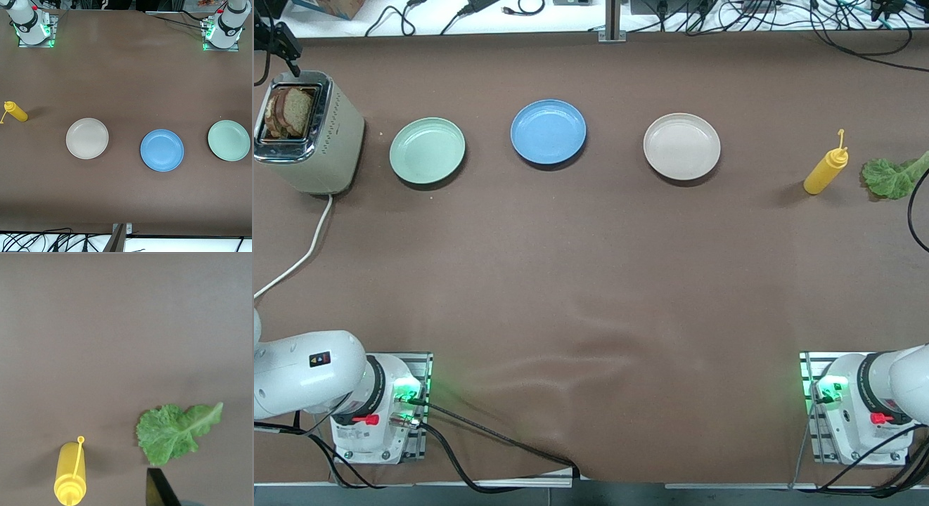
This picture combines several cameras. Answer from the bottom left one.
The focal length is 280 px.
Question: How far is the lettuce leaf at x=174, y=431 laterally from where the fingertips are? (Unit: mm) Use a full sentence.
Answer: Taken left-right from the claw, the lettuce leaf at x=174, y=431 is located 182 millimetres right.

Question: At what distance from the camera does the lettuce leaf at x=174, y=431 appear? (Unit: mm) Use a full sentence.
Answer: Seen from the camera, the lettuce leaf at x=174, y=431 lies at a depth of 529 millimetres.

